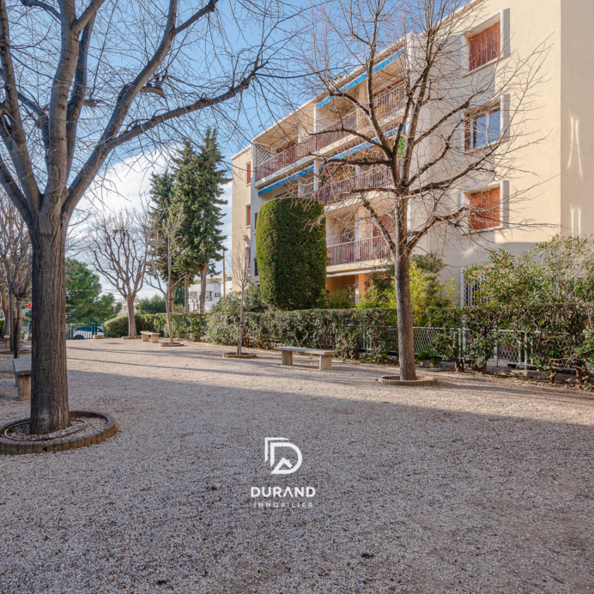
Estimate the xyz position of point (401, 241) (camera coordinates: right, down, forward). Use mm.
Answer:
(1873, -999, 7944)

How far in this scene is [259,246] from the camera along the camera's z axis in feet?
51.7

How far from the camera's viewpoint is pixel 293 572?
227 cm

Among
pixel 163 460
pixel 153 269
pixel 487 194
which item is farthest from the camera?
pixel 153 269

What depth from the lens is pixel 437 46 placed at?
735 cm

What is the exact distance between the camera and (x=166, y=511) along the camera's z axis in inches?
115

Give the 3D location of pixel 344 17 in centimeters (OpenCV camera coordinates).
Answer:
(83, -491, 765)

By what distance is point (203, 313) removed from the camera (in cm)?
1948

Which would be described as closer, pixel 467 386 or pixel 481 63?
pixel 467 386

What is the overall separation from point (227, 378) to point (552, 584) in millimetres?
7276

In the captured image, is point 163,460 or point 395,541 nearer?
point 395,541

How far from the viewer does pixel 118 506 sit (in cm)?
298

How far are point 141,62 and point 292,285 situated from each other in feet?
33.2

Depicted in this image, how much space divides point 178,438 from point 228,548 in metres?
2.31

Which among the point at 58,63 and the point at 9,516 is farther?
the point at 58,63

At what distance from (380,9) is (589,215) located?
8.98 m

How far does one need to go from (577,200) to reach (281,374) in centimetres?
940

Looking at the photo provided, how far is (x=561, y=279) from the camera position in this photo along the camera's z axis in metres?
8.19

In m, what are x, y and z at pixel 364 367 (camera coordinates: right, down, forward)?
(1.57, 1.66, 10.36)

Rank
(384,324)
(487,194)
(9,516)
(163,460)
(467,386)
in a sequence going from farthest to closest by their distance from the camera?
(487,194) → (384,324) → (467,386) → (163,460) → (9,516)

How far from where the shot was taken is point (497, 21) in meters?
12.9

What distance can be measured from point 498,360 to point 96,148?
26.5 feet

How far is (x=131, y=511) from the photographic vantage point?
2.92 m
